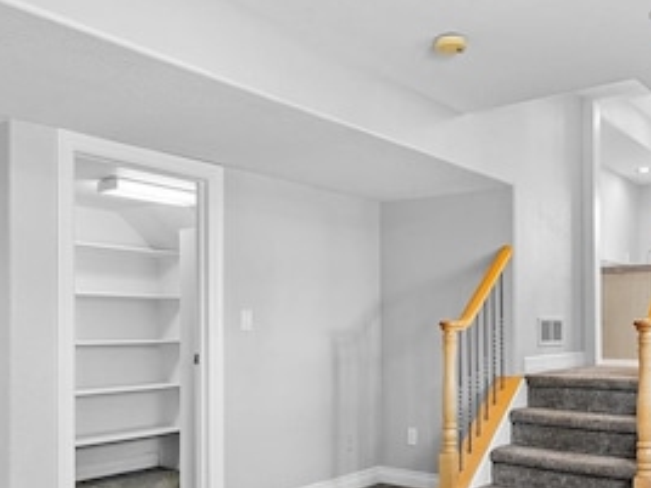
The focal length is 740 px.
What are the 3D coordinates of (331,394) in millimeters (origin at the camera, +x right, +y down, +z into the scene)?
(50, 1024, 4918)

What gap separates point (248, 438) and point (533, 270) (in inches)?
85.1

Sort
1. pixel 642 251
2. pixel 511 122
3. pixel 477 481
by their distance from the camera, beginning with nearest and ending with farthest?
1. pixel 477 481
2. pixel 511 122
3. pixel 642 251

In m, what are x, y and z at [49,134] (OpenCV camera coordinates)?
(-1.25, -0.48, 3.59)

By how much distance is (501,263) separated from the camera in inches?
178

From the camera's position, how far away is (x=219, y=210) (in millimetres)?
4302

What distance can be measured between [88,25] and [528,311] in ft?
10.8

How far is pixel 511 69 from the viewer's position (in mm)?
3406

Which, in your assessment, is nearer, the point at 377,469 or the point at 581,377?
the point at 581,377

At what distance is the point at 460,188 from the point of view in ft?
15.9

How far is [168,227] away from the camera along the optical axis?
19.7 ft

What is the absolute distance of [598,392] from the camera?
13.8ft

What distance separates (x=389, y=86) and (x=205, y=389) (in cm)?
191

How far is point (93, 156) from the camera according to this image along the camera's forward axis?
3.75 metres

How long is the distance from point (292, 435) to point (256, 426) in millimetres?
325

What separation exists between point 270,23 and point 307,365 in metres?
2.40

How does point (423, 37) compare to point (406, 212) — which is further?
point (406, 212)

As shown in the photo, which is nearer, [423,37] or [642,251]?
[423,37]

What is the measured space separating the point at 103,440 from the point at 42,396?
78.1 inches

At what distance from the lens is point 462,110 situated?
408cm

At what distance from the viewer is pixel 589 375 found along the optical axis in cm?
452

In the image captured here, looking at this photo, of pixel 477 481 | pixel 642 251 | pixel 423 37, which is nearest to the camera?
pixel 423 37

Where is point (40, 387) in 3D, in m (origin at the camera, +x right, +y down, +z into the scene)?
(-1.30, 0.67, 3.44)
